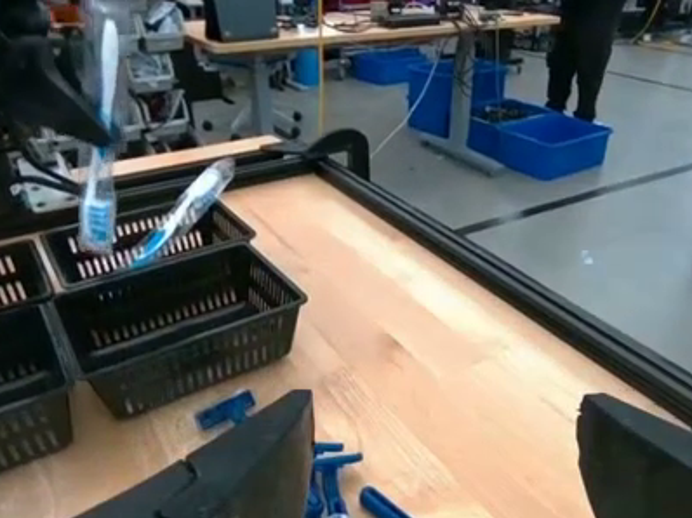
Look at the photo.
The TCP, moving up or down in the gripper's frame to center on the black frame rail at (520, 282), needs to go 3.5in down.
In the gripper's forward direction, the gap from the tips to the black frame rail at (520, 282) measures 14.7in.
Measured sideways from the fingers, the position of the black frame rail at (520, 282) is 4.1in to the right.
